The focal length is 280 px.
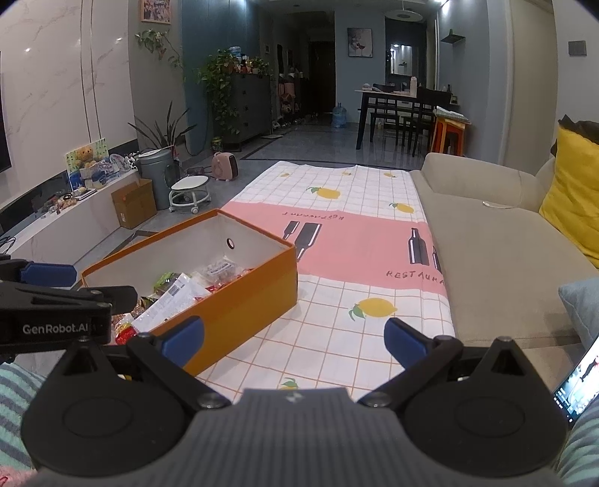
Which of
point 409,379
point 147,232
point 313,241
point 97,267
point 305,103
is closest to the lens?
point 409,379

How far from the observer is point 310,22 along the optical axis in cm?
432.0

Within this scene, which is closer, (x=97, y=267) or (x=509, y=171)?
(x=97, y=267)

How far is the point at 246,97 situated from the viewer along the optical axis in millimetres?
3048

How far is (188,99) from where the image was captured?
94.94 inches

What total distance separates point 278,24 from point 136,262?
5.576 meters

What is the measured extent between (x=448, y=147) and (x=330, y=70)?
142.79 inches

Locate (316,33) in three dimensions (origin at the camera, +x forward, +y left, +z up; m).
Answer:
(4.527, -0.444, 4.576)

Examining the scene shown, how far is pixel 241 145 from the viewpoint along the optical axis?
3411 millimetres

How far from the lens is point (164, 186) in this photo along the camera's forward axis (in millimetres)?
1727

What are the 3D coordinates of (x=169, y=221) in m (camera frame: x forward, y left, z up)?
(1.650, 0.799, 0.198)

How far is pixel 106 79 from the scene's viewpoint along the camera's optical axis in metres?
1.403

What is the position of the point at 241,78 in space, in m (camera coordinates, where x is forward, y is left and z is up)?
(2.825, 0.638, 2.063)

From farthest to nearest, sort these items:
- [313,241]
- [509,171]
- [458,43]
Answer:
[458,43] > [509,171] > [313,241]

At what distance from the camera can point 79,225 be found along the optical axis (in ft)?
4.229

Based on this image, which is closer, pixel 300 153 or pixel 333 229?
pixel 333 229

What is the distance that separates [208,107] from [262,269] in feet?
10.100

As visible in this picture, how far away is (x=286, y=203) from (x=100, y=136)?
1.688 m

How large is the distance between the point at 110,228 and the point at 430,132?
11.168 ft

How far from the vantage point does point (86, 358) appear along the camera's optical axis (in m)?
0.068

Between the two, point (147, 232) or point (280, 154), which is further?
point (280, 154)

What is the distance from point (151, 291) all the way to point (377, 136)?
4300mm

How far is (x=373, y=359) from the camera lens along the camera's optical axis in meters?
0.372
